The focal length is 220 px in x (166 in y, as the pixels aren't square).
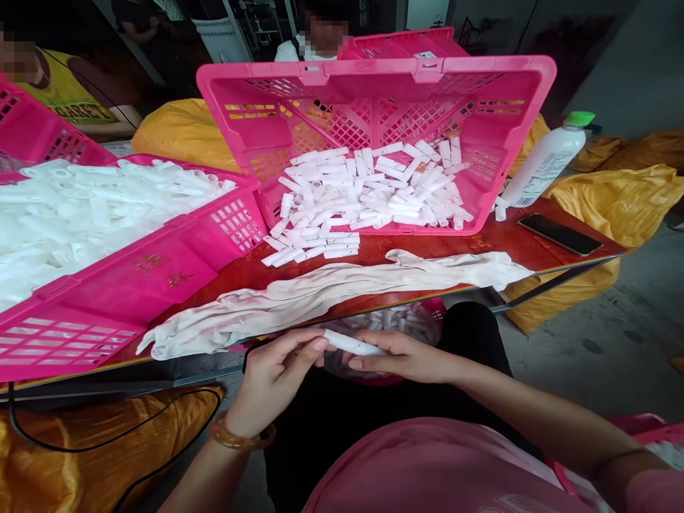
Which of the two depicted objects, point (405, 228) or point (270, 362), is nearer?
point (270, 362)

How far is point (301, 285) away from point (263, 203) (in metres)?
0.242

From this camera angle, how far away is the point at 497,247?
1.495ft

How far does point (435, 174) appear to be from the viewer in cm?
50.9

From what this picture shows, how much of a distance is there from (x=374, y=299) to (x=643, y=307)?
5.364 ft

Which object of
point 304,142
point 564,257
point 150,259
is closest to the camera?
point 150,259

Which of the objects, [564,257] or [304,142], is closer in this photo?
[564,257]

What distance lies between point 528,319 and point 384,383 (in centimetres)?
82.5

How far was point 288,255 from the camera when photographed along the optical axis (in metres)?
0.491

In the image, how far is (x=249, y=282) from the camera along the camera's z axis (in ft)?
1.544

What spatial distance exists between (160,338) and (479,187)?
668 millimetres

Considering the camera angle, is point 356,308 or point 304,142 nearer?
point 356,308

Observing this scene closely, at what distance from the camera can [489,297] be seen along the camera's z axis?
3.307 feet

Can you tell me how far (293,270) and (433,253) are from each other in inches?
11.82

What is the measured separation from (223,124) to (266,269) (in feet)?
1.078

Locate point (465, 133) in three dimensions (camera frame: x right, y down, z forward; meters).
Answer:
(0.270, -0.356, 0.460)

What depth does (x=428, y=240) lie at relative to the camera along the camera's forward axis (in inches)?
19.42

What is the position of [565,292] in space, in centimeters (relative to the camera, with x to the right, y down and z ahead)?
(85.5, 18.7, 75.0)

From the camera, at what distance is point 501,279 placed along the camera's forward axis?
387 mm

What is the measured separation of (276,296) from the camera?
40.4 cm

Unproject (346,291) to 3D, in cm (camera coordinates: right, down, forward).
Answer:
(1.0, 8.5, 41.4)

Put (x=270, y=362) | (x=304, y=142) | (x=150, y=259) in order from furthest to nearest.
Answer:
(x=304, y=142) → (x=150, y=259) → (x=270, y=362)

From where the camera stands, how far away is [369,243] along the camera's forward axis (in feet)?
1.657
